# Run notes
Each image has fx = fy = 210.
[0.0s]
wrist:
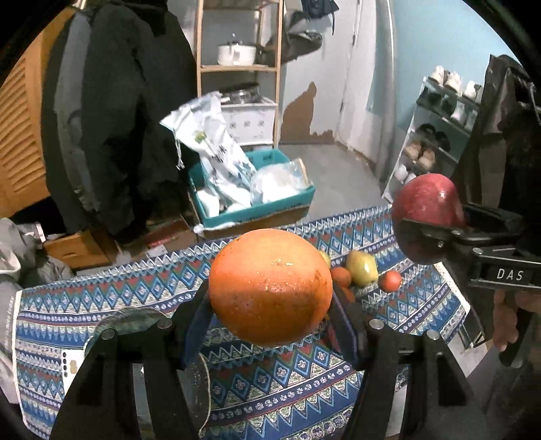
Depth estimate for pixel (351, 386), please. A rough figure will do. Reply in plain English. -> 24 centimetres or so.
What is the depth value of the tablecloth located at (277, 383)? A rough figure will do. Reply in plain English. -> Depth: 25 centimetres.
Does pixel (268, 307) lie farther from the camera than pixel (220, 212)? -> no
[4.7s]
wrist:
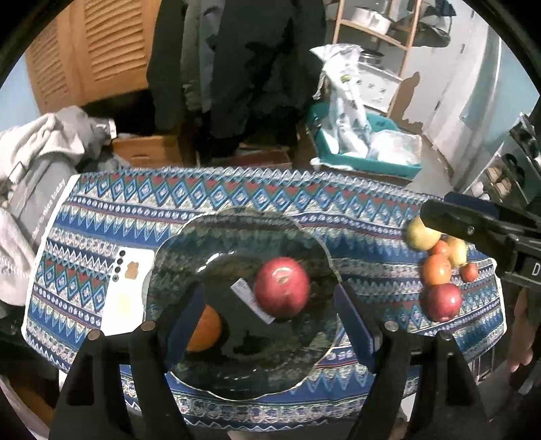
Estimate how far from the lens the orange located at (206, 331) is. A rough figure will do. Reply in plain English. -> The camera is 20 centimetres from the orange located at (206, 331).
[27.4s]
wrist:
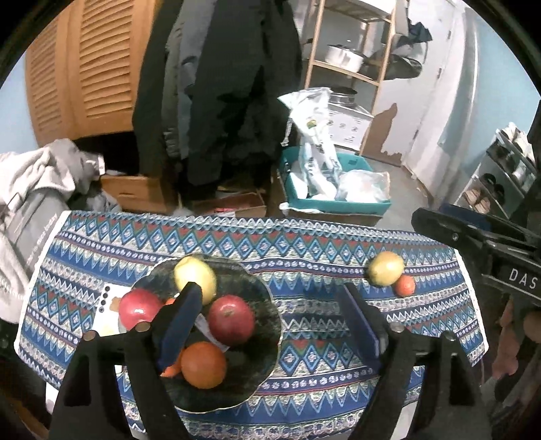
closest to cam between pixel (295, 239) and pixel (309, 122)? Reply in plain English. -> pixel (295, 239)
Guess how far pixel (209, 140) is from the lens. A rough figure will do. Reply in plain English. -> Looks like 48 centimetres.
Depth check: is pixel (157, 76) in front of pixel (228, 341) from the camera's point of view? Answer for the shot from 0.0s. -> no
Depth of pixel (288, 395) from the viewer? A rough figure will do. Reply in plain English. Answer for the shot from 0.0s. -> About 23 centimetres.
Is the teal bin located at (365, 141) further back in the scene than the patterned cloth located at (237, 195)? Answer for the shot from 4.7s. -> yes
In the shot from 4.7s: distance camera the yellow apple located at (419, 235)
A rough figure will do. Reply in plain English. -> 31 centimetres or so.
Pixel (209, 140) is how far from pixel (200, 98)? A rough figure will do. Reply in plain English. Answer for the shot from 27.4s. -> Best guess: 12 centimetres.
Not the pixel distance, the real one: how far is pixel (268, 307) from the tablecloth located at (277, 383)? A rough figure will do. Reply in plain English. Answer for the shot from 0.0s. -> approx 26 centimetres
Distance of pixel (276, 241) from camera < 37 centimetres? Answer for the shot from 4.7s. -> yes
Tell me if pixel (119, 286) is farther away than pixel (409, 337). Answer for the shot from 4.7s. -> yes
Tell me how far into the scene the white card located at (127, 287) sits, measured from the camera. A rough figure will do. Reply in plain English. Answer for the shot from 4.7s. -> Its depth is about 25 centimetres.
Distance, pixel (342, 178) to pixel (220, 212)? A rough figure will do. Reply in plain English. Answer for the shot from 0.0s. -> 109 centimetres or so.
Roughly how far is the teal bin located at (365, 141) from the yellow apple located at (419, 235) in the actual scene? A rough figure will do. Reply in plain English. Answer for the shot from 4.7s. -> Somewhere around 35 centimetres.
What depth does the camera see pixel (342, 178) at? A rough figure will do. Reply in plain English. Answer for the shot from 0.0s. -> About 139 centimetres from the camera.
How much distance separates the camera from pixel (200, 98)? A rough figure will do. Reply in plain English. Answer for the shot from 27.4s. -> Roughly 40 centimetres from the viewpoint.
